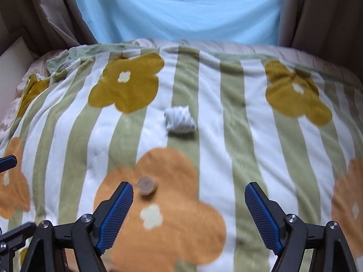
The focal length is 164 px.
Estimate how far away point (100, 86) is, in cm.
46.5
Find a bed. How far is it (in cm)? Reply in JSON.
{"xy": [241, 145], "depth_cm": 36.5}
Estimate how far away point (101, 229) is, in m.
0.065
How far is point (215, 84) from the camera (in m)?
0.459
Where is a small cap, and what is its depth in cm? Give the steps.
Location: (146, 185)
Opposite edges: (143, 175), (151, 194)
Size in pixels = √((151 - 143)² + (194 - 175)²) = 21 px
Actual size ≈ 3.8 cm
Depth = focal length × actual size / size in pixels = 164 × 3.8 / 21 = 29.7 cm
